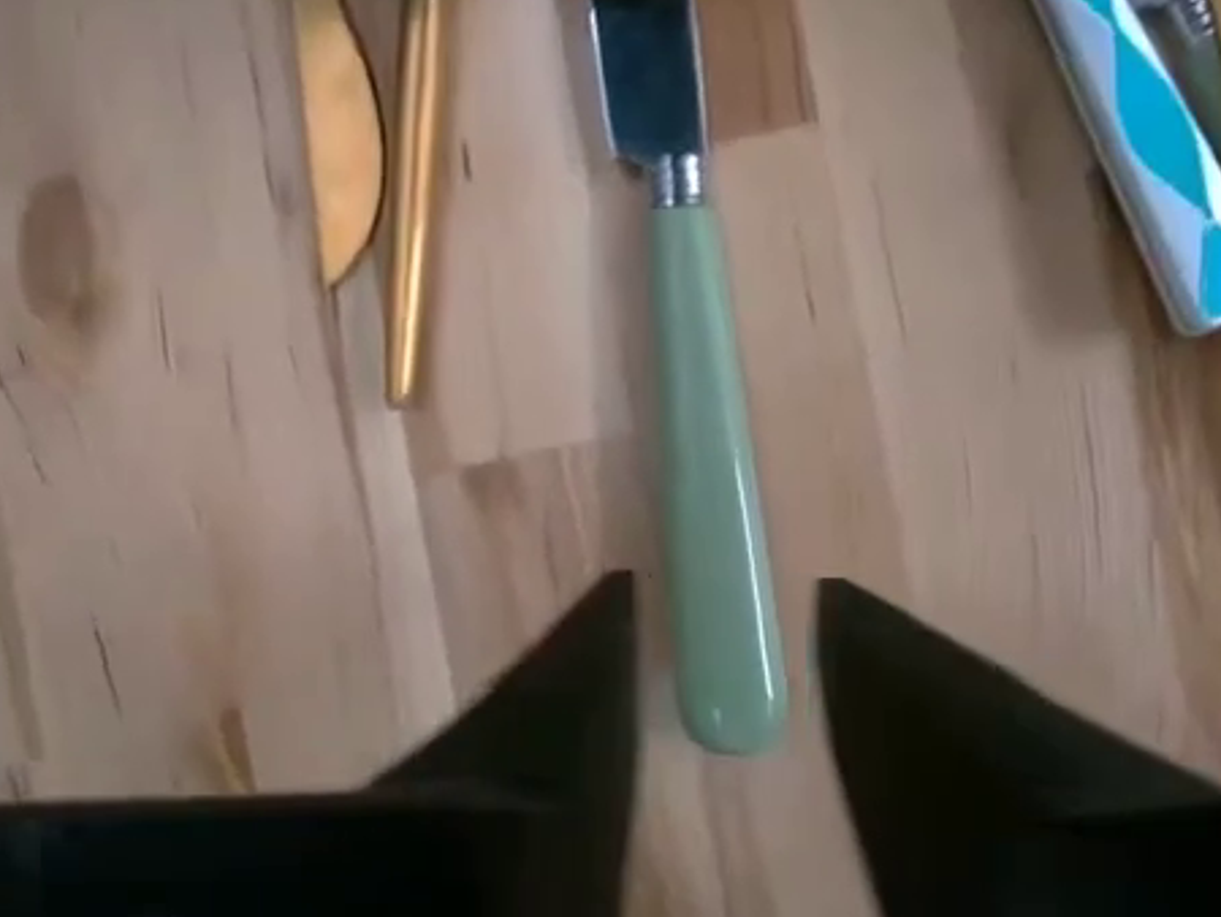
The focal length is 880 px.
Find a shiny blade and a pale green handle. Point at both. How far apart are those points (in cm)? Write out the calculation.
Shiny blade: at (657, 118), depth ≈ 15.8 cm
Pale green handle: at (717, 552), depth ≈ 15.7 cm
Difference across the image ≈ 7.9 cm
Depth difference = 15.8 − 15.7 = 0.1 cm
Distance = √(difference across the image² + depth difference²) = √(7.9² + 0.1²) = 7.9 cm
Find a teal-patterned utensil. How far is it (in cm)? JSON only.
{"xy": [1211, 267], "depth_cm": 13.8}
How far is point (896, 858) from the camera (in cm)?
8.0
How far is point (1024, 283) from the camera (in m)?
0.155
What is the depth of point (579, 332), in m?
0.164
